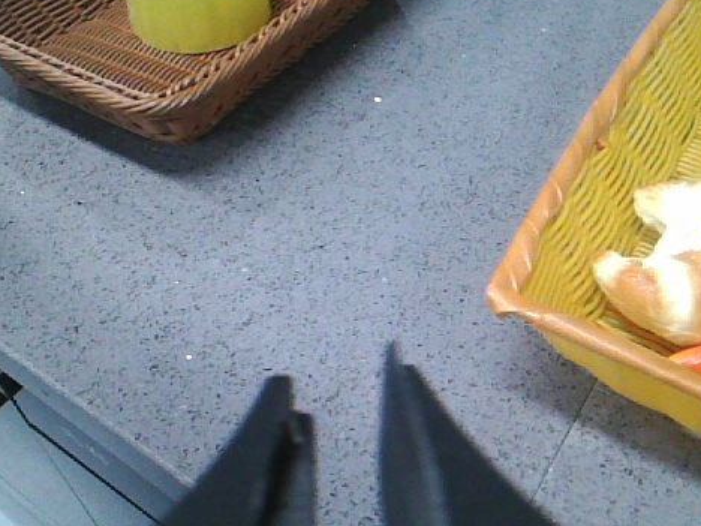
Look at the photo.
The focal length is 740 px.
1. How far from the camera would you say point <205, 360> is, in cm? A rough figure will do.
38cm
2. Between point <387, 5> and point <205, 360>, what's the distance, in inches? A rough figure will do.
15in
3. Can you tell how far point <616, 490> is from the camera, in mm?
328mm
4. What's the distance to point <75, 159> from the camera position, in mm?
492mm
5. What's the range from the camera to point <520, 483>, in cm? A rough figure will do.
33cm
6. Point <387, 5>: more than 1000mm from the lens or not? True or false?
False
